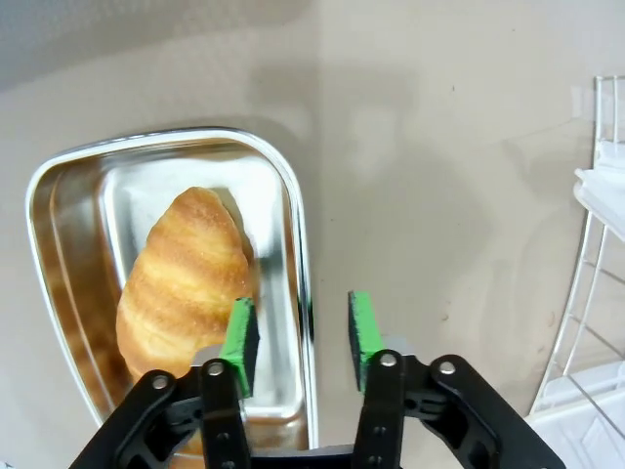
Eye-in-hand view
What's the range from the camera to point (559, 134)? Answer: Roughly 15.3 cm from the viewpoint.
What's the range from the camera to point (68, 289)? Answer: Roughly 15.7 cm from the viewpoint.
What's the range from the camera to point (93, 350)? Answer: Roughly 16.8 cm from the viewpoint.
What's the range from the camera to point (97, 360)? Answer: Roughly 17.0 cm from the viewpoint.
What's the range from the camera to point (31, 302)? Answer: Roughly 20.1 cm from the viewpoint.
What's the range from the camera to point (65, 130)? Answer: Roughly 16.7 cm from the viewpoint.
